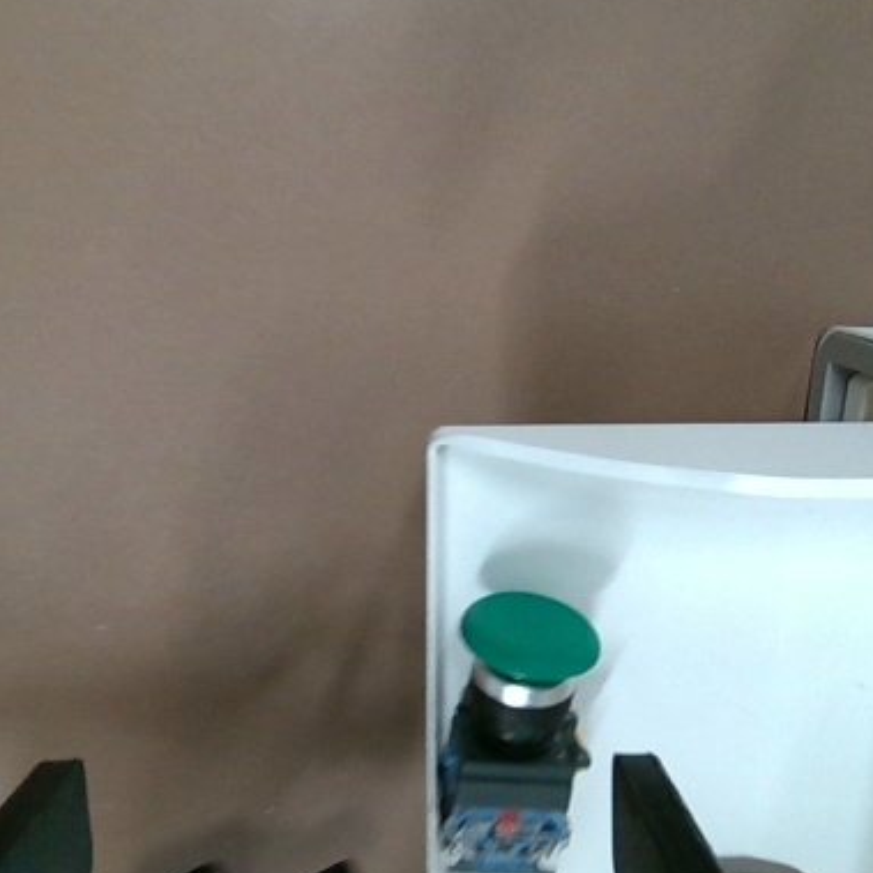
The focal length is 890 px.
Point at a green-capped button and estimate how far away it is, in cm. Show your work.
Position in the image: (524, 634)
Opposite edges: (461, 625), (599, 652)
Size in the image = √((599 − 461)² + (652 − 625)²) = 141 px
Real size ≈ 3.7 cm
Distance = focal length × real size / size in the image = 890 × 3.7 / 141 = 23.4 cm
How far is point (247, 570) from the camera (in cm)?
34.6
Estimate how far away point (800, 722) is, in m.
0.272
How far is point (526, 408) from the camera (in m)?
0.328
